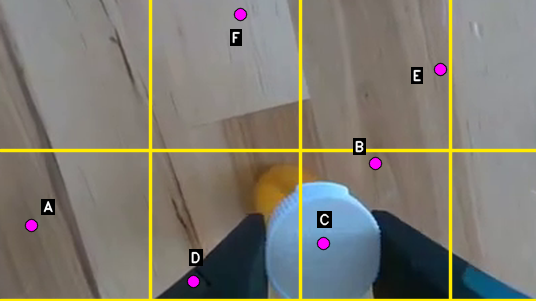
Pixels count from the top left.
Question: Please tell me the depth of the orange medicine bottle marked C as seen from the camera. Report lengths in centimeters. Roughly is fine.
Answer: around 9 cm

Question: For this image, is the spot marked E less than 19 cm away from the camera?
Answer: yes

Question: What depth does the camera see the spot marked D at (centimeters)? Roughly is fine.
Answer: around 7 cm

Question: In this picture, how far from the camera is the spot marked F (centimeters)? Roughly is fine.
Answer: around 15 cm

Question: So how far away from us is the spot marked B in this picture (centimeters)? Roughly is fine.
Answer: around 15 cm

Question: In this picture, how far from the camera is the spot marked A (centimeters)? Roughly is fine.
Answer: around 15 cm

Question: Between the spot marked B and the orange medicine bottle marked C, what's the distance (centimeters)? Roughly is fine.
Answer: around 7 cm

